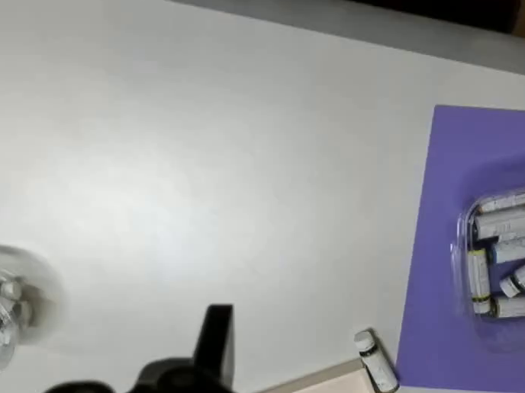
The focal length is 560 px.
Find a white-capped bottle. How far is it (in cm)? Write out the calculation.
Pixel: (372, 356)
Edges: (360, 332), (392, 392)
Size in the image = √((392 - 360)² + (392 - 332)²) = 68 px
Actual size ≈ 8.1 cm
Depth = focal length × actual size / size in the image = 560 × 8.1 / 68 = 66.7 cm
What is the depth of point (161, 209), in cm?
61.0
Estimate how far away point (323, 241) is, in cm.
62.2
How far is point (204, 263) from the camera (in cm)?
62.9
